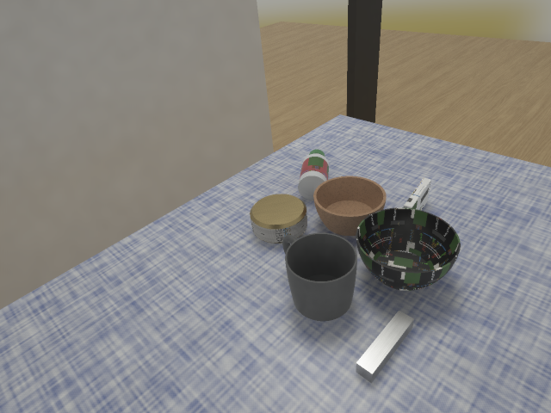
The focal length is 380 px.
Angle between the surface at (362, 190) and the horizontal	75 deg
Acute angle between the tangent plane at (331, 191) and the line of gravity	14 deg
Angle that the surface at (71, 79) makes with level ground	90 deg
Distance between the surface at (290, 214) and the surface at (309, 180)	8.8 cm
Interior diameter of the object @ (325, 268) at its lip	7.6 cm
